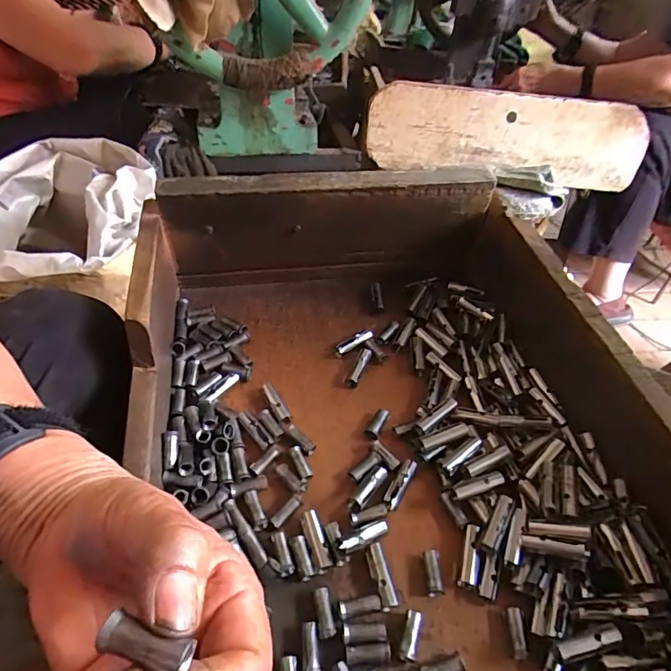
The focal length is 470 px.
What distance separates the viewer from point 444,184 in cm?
43.4

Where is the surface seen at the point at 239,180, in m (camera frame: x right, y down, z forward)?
(-0.083, -0.135, 0.406)

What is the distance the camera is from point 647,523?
0.283m

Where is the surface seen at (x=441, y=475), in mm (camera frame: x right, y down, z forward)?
(77, 101, 337)

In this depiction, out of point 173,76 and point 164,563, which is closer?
point 164,563

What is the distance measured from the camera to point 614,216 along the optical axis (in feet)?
3.681

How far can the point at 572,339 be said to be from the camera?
0.498m

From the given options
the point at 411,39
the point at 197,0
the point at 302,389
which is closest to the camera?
the point at 302,389

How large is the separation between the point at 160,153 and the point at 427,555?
2.733ft

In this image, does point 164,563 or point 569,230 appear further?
point 569,230

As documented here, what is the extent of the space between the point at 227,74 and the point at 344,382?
2.108 ft

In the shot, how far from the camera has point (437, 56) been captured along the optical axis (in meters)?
1.706

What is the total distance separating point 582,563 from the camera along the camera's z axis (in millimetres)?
273

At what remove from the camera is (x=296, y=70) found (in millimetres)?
783

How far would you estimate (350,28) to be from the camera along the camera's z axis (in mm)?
756

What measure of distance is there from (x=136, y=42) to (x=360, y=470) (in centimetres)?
96.2

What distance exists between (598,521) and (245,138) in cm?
81.2

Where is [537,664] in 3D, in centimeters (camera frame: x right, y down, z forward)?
(11.6, 18.9, 26.6)

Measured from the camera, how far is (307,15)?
727 mm

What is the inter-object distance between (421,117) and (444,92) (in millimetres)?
59

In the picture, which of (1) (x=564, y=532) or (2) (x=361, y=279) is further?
(2) (x=361, y=279)

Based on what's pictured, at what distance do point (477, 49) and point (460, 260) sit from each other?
144.9 centimetres

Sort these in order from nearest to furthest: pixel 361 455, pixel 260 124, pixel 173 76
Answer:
pixel 361 455
pixel 260 124
pixel 173 76
